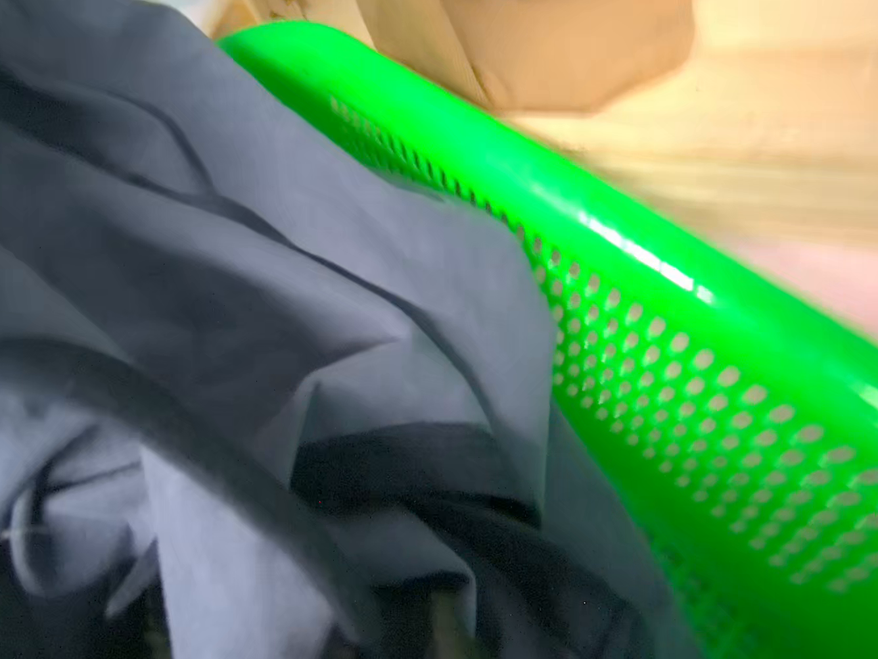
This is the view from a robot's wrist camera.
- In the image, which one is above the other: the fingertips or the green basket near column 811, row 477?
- The green basket near column 811, row 477.
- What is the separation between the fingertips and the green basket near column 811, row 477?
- 0.121 m.
